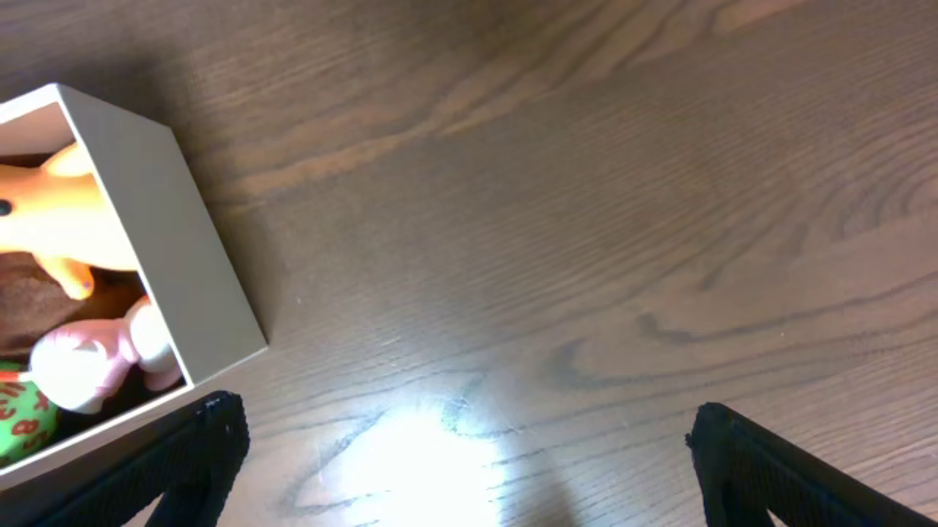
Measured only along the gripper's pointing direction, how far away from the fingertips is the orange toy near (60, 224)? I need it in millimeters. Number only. 202
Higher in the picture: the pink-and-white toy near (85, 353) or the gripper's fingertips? the pink-and-white toy near (85, 353)
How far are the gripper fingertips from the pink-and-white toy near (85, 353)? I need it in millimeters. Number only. 301
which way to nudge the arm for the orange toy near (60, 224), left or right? left
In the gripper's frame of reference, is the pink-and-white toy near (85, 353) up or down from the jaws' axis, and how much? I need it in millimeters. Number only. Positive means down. 99
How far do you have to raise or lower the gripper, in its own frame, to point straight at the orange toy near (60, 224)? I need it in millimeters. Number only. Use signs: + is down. 29
